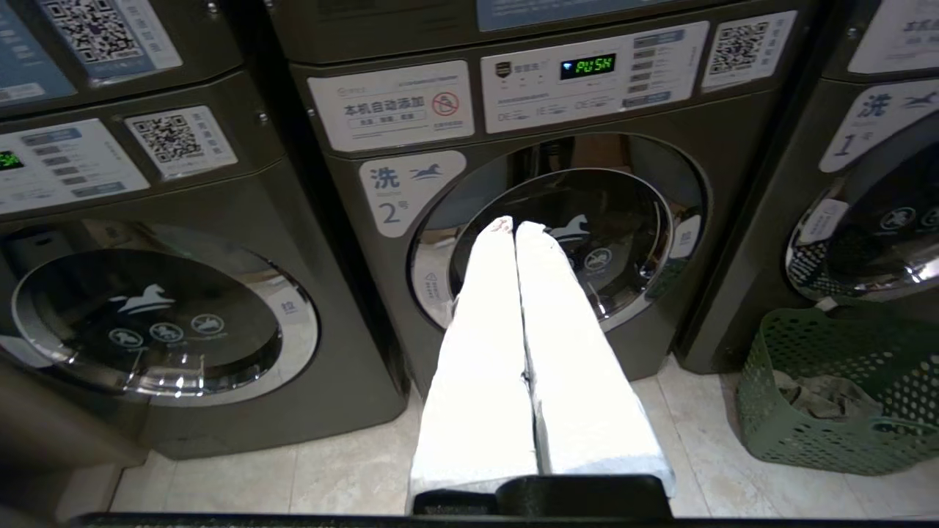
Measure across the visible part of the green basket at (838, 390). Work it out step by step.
True size: about 35.4 cm
Edges: (838, 318), (838, 471)
Apparent size = 471 - 318 = 153 px
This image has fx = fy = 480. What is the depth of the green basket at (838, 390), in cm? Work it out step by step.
Depth = focal length * true size / apparent size = 480 * 35.4 / 153 = 111.1 cm
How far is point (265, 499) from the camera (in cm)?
123.0
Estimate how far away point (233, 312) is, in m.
0.88
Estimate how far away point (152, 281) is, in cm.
80.1
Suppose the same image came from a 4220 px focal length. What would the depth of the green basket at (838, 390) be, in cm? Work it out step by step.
Depth = focal length * true size / apparent size = 4220 * 35.4 / 153 = 976.4 cm
